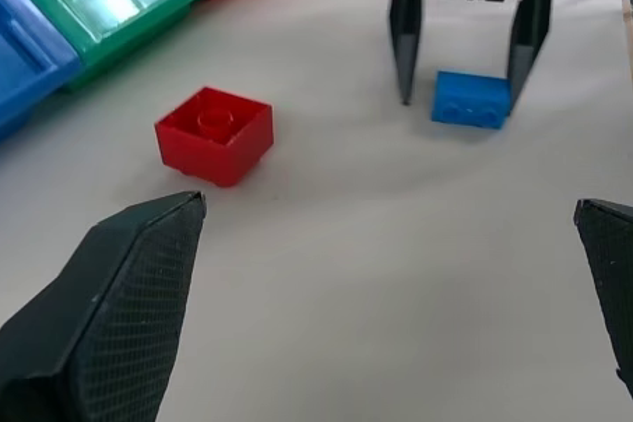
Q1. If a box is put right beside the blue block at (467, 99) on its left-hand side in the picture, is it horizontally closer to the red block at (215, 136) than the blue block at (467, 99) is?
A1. Yes

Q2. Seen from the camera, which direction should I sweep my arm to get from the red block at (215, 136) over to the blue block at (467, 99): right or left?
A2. Right

